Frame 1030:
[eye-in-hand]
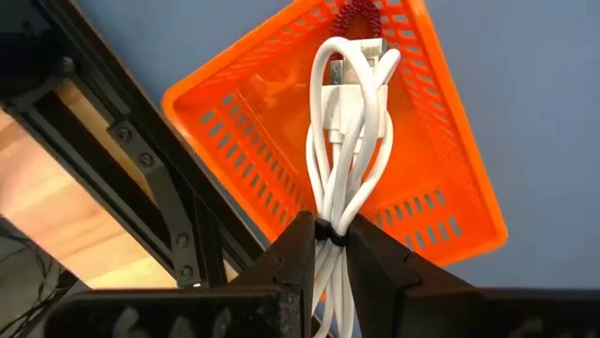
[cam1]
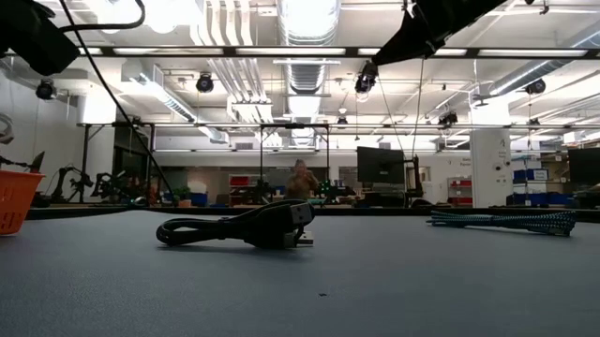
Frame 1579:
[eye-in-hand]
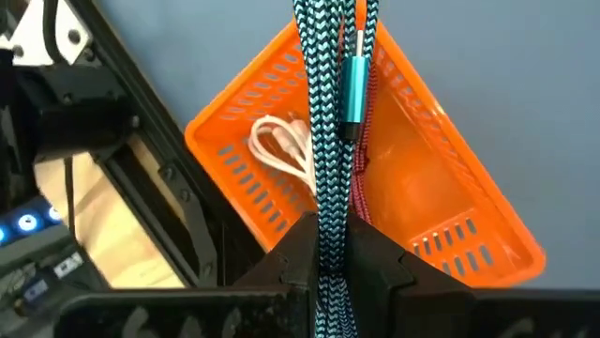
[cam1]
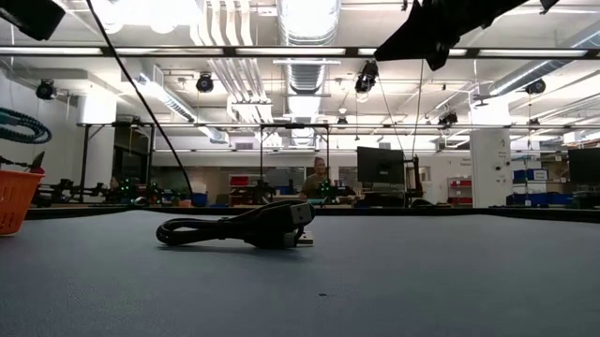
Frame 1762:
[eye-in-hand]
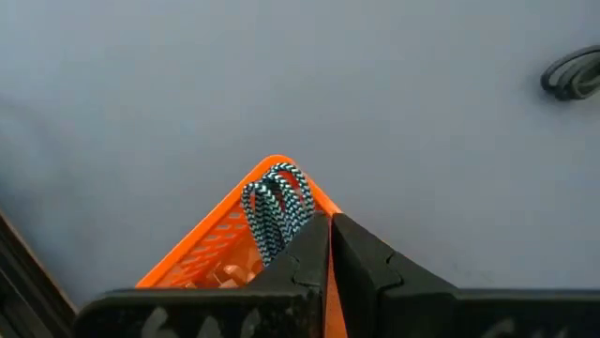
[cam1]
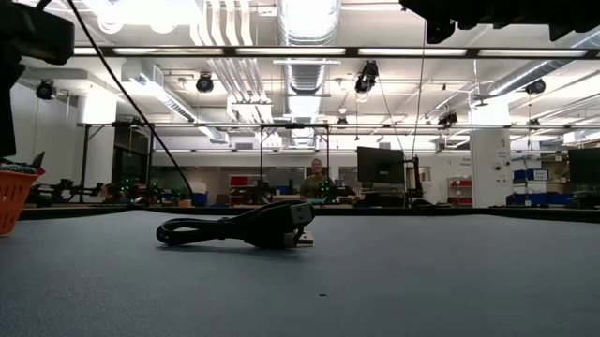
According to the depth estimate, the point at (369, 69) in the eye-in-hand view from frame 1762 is 186 millimetres from the camera.
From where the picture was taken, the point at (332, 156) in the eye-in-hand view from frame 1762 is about 184 millimetres away.
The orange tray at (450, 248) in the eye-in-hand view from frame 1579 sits 177 millimetres from the camera.
